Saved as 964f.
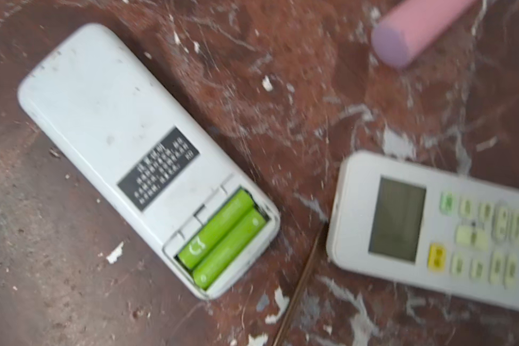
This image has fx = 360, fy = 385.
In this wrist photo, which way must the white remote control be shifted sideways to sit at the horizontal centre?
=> Right.
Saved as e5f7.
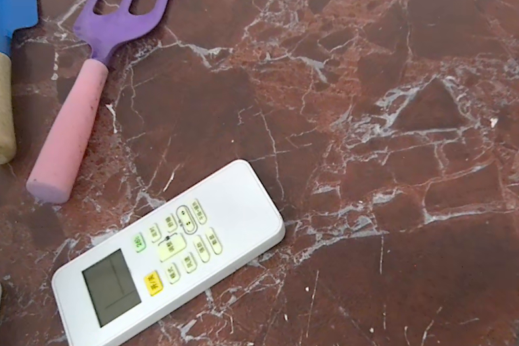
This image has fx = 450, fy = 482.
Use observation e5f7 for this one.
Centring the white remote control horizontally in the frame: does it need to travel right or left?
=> Right.
